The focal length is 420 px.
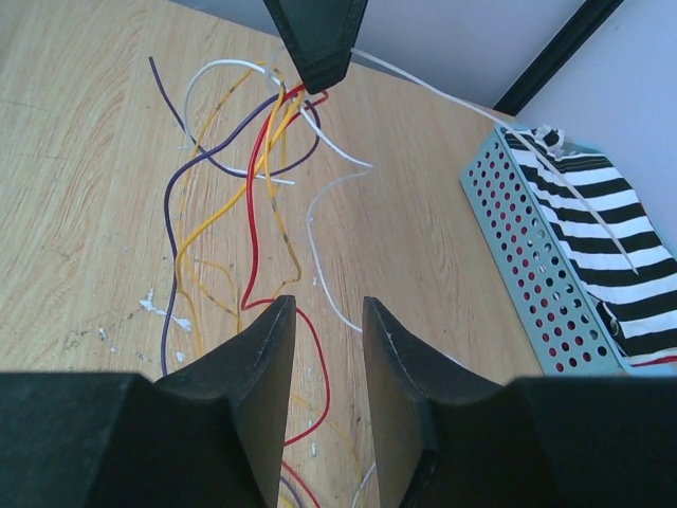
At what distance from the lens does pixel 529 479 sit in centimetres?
3.1

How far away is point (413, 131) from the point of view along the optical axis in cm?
54.5

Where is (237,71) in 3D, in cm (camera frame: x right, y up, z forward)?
(-11.6, 20.8, 46.5)

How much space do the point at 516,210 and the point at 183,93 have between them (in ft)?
1.182

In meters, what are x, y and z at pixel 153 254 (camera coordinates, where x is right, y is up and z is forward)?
(-0.140, 0.001, 0.311)

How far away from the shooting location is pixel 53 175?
1.022 feet

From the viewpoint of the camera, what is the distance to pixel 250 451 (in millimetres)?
65

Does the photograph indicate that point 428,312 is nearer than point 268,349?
No

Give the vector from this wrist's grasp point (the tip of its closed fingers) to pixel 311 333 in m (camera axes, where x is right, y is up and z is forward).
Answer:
(-0.018, -0.043, 0.181)

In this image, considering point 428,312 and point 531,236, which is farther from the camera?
point 531,236

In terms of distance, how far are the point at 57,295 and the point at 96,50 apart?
0.262 meters

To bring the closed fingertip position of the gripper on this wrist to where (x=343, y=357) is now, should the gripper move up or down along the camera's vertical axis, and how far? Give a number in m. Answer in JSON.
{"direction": "down", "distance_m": 0.062}

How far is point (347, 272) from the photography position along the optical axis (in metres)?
0.376

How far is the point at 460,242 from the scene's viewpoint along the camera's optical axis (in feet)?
1.516

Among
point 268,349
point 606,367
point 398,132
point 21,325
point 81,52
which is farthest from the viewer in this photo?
point 398,132

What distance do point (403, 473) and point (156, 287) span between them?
272 mm

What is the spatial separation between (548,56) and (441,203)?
373mm

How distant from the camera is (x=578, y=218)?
1.543ft

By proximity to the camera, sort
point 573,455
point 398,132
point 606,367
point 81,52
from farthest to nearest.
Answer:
1. point 398,132
2. point 81,52
3. point 606,367
4. point 573,455

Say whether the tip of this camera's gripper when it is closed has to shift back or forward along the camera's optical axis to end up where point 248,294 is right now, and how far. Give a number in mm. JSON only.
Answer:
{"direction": "forward", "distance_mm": 172}

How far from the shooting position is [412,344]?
9.8cm

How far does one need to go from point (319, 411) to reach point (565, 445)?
288 millimetres

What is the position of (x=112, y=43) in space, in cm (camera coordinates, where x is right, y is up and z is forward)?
(-22.7, 21.1, 40.8)

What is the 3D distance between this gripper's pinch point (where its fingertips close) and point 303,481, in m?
0.179

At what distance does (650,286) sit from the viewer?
44.0cm

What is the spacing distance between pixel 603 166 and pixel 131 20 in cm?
57.7

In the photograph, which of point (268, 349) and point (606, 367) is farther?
point (606, 367)
